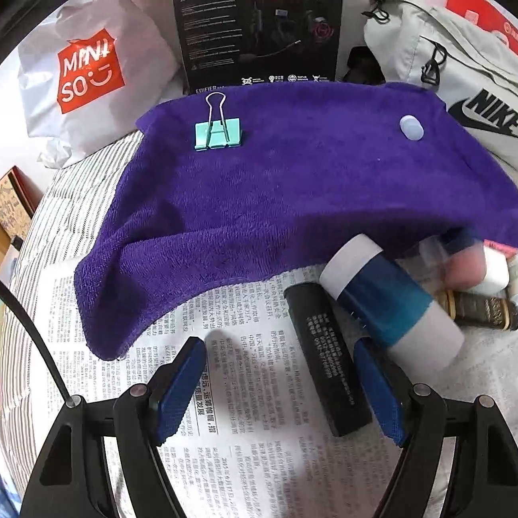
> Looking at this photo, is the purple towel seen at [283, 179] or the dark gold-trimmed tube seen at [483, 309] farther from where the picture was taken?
the purple towel
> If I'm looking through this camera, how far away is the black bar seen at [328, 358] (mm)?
109mm
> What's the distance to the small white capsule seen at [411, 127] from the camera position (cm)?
19.3cm
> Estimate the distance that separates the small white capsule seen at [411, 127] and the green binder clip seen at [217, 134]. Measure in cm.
19.5cm
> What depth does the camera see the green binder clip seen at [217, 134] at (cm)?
18.7cm
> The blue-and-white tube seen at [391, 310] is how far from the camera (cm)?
9.6cm
